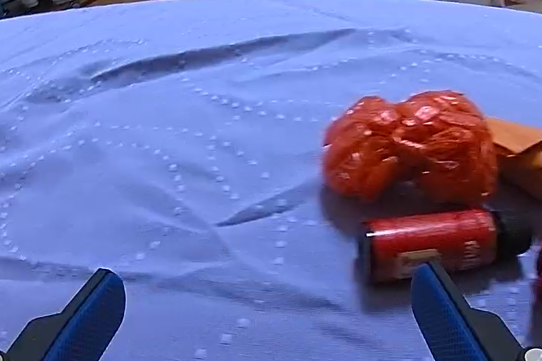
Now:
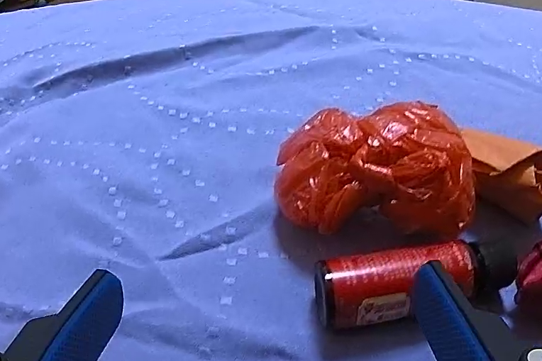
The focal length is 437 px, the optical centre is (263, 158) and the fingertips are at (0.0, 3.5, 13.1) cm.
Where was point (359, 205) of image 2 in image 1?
[396, 177]
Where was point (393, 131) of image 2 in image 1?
[425, 113]
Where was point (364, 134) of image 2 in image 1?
[400, 116]
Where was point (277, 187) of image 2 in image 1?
[324, 163]
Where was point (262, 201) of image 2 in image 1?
[309, 177]
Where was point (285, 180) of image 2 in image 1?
[331, 156]
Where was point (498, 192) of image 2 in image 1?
[515, 172]
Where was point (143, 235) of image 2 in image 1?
[202, 205]
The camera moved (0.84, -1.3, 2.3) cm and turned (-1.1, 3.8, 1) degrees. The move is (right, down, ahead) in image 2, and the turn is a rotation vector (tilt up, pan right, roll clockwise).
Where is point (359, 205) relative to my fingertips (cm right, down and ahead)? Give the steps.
Match in image 1: (396, 177)
Lens distortion: small
Corrected for the turn = (396, 177) rotated by (1.1, -3.8, -1) degrees = (365, 166)
Shift in y = 166 − 205 = -39 px
Pixels from centre = 166 − 158 = 8 px
Depth = (focal length × move down − pixels from centre × move ahead) / shift = (437 × (-1.3) − 8 × 2.3) / (-39) = (-568.1 − 18.4) / (-39) = -586.5 / (-39) = 15.0 cm
Right of the camera = (x − centre x) × depth / focal length = (359 − 263) × 15.0 / 437 = 3.3 cm
Down from the camera = (y − centre y) × depth / focal length = (205 − 158) × 15.0 / 437 = 1.6 cm
Offset = (right, down, depth) − fingertips = (3.3, 1.6, 15.0) − (0.0, 3.5, 13.1) = (3.3, -1.9, 1.9) cm
Would closing now pinch that exact spot? no
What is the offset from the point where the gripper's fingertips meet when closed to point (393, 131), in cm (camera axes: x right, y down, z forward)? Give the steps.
Match in image 1: (425, 113)
Lens distortion: too large to triangulate
Estimated depth ≈ 14.8 cm
Right of the camera ≈ 4.6 cm
Down from the camera ≈ -0.9 cm
Offset = (right, down, depth) − fingertips = (4.6, -0.9, 14.8) − (0.0, 3.5, 13.1) = (4.6, -4.4, 1.7) cm
Would closing now pinch that exact spot? no
